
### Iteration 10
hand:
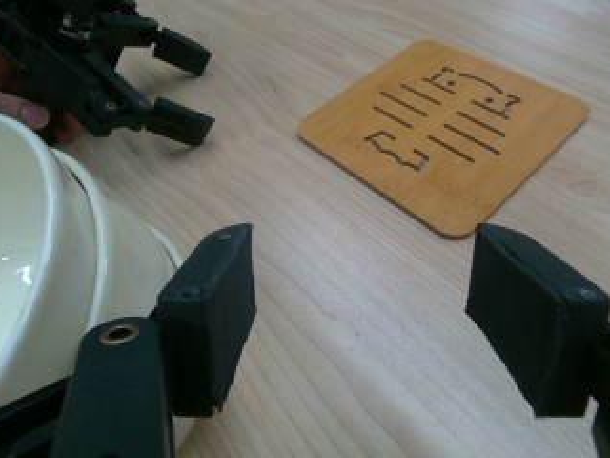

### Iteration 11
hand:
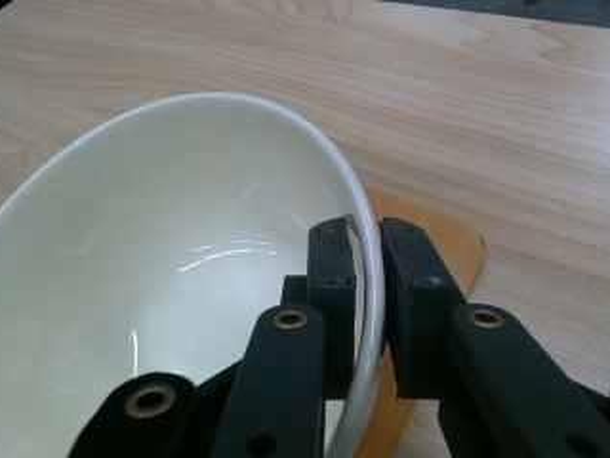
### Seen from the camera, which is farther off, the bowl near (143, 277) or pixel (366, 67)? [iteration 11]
Pixel (366, 67).

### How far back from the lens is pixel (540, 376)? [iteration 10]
Approx. 2.9 inches.

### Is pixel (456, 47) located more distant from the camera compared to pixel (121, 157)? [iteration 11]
Yes.

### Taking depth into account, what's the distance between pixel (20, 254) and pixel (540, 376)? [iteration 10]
Approx. 6.8 inches.

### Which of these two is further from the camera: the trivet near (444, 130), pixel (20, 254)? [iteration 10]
The trivet near (444, 130).

